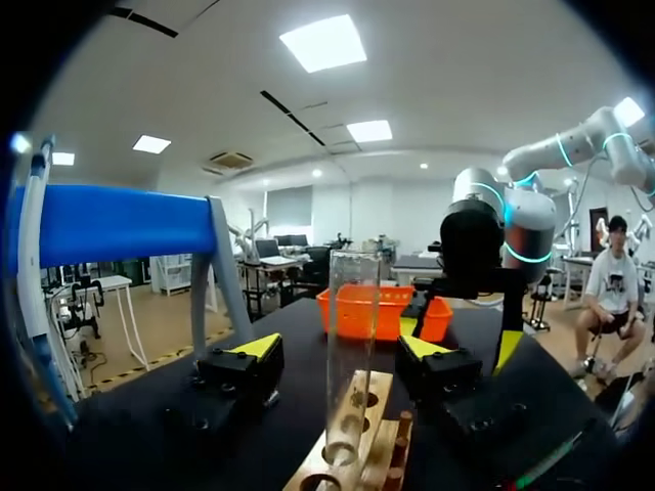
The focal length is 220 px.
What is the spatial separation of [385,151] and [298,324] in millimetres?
3711

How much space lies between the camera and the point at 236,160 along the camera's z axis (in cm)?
362.9

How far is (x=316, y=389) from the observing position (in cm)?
27.4

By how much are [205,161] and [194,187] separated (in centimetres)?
91.1

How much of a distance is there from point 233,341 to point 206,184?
514.3cm

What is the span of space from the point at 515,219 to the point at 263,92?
2542mm

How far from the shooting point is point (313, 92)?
1.896 m

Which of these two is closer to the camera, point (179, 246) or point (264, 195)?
point (179, 246)

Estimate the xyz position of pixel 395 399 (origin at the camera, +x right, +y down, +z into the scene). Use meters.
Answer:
(0.078, 0.196, 0.243)

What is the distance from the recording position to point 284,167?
4.079 meters

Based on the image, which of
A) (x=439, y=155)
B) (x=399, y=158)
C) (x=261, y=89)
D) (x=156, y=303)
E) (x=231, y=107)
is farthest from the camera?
(x=399, y=158)

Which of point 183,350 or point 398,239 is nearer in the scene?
point 183,350

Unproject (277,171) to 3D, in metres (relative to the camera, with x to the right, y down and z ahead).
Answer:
(-1.295, -1.816, 4.280)

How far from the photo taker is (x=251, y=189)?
558.2 centimetres

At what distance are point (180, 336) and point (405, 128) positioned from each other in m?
3.921

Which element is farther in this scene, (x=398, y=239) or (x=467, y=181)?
(x=398, y=239)

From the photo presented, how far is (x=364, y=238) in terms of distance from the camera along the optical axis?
206.35 inches

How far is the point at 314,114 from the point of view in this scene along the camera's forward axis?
93.24 inches

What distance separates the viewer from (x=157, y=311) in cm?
226.4

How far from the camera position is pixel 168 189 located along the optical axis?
3.343 meters

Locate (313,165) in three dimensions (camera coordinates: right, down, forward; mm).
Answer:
(-498, -1832, 4093)

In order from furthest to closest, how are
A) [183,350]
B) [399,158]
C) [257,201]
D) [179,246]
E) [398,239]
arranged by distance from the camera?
[257,201] → [398,239] → [399,158] → [183,350] → [179,246]

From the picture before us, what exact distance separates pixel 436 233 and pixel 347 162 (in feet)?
8.525
